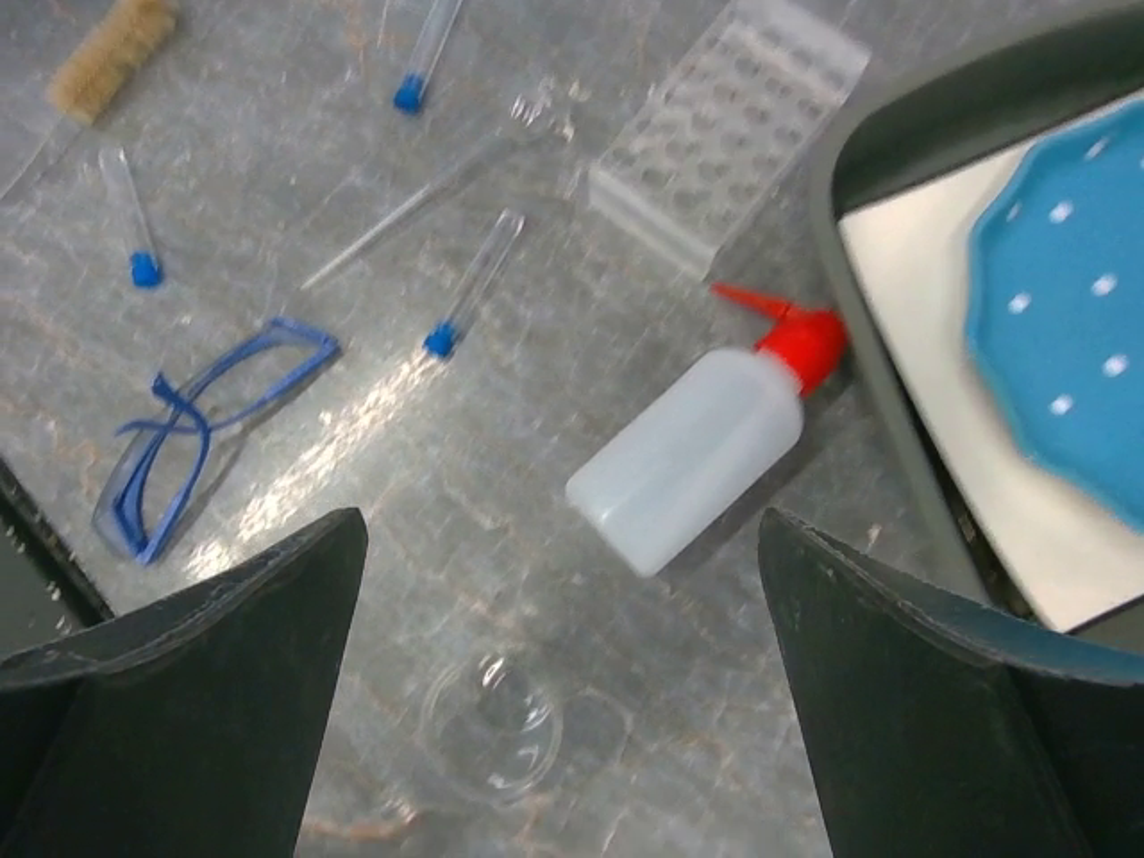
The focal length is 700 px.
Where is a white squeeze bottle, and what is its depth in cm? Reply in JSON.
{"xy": [689, 456], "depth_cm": 30.8}
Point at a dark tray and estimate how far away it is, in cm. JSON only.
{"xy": [894, 108], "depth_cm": 31.6}
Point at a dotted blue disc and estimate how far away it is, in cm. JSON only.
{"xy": [1073, 269], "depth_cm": 30.9}
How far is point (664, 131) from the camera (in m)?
0.348
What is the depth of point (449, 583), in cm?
35.6
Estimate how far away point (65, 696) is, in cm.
6.1
